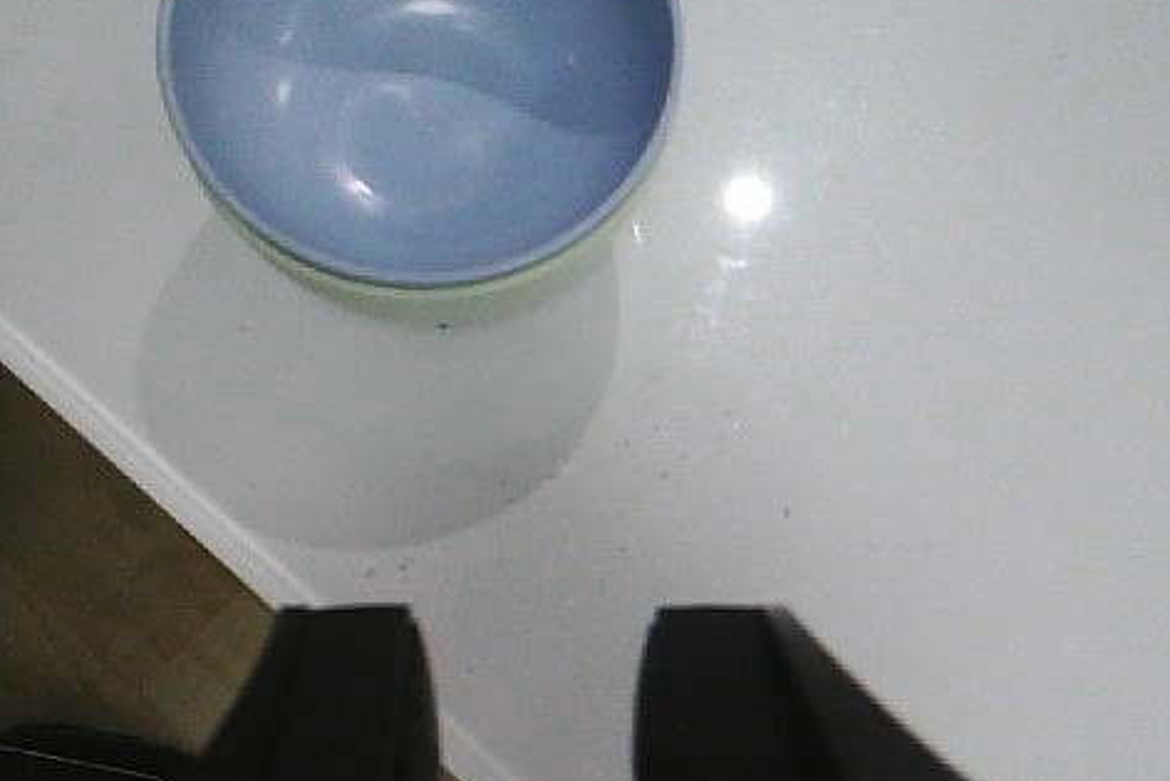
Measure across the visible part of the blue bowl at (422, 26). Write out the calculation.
Actual size ≈ 13.4 cm
Edges: (159, 49), (675, 49)
Size in pixels = 675 - 159 = 516 px
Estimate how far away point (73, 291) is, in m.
0.369
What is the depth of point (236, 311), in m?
0.367
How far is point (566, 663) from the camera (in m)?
0.323
